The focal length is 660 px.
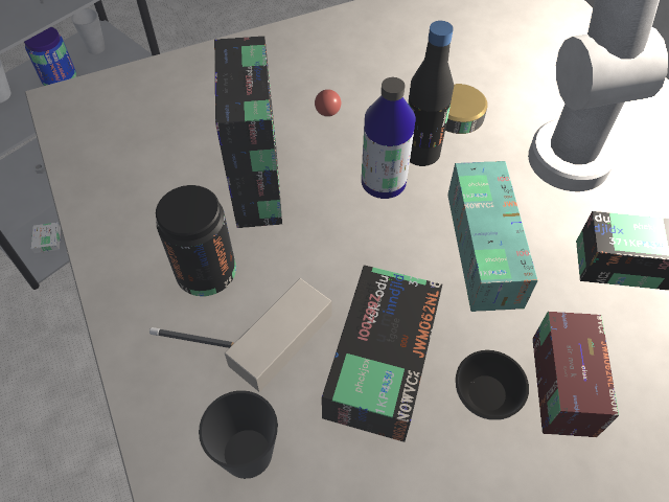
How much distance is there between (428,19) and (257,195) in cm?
54.9

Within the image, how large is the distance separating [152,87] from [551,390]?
0.790 metres

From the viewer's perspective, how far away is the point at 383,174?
3.069ft

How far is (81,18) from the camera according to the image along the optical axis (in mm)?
1698

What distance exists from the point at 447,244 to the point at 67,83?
2.279 feet

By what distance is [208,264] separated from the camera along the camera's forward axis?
82.4 centimetres

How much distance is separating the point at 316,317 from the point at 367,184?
0.799ft

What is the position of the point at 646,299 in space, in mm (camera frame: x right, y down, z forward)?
(418, 65, 887)

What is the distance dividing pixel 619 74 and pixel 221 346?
605mm

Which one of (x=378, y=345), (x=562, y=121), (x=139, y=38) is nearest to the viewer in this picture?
(x=378, y=345)

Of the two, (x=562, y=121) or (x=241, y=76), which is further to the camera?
(x=562, y=121)

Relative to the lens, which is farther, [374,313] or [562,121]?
[562,121]

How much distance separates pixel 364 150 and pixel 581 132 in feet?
0.998

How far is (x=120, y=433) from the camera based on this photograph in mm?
784

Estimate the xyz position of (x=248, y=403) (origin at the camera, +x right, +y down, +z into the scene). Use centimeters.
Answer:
(-9.6, 16.9, 73.5)

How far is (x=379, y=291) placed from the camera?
0.813 meters

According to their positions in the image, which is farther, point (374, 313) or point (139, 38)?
point (139, 38)

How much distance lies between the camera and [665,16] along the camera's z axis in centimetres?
108.6

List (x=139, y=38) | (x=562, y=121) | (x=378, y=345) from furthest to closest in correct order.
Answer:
1. (x=139, y=38)
2. (x=562, y=121)
3. (x=378, y=345)

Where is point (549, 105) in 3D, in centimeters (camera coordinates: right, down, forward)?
(35.4, -24.1, 109.2)

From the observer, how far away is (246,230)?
94.9 centimetres

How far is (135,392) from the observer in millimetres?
812

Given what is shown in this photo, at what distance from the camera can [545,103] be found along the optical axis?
1094mm
